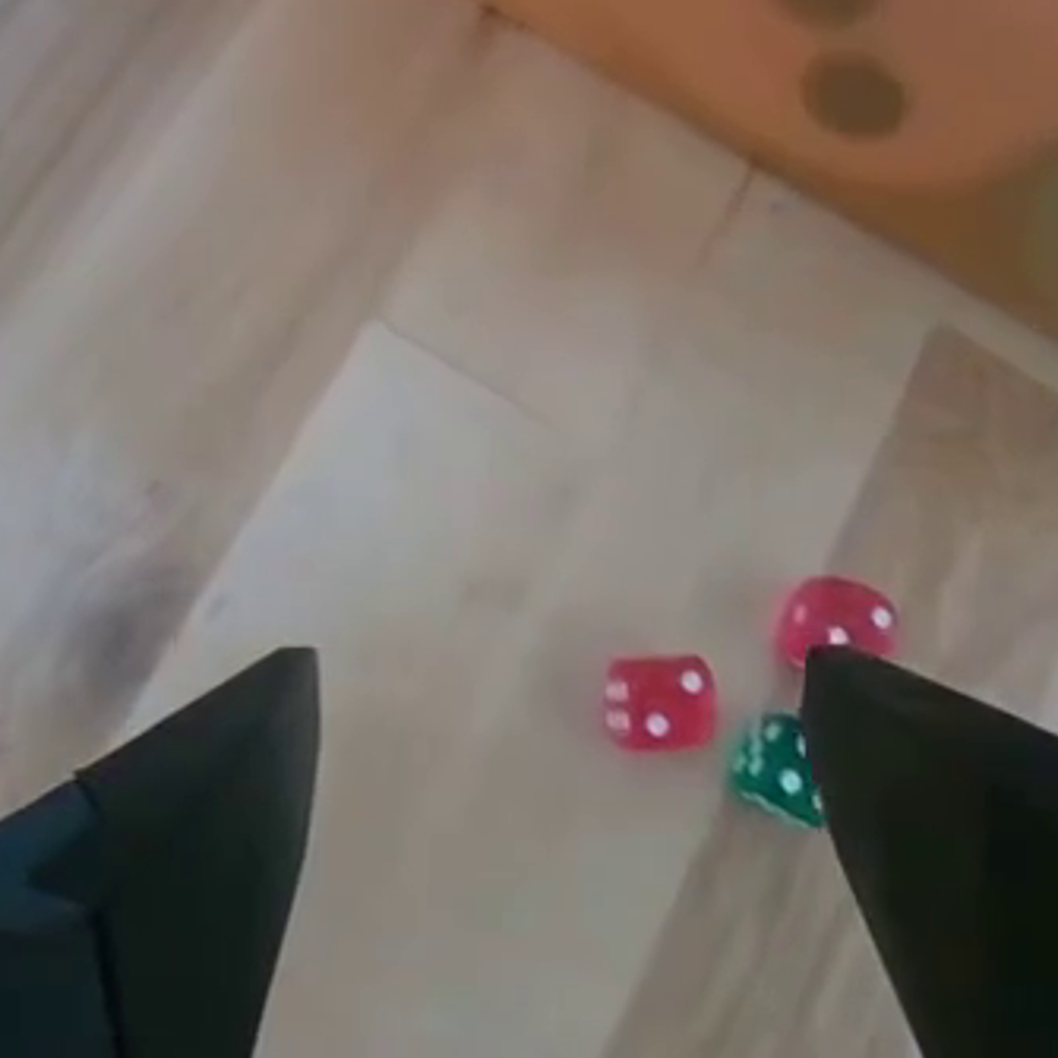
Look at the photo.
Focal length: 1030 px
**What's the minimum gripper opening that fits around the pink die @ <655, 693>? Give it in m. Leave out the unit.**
0.017

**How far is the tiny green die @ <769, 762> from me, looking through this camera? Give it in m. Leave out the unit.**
0.159

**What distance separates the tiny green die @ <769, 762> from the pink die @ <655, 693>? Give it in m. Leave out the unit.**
0.023

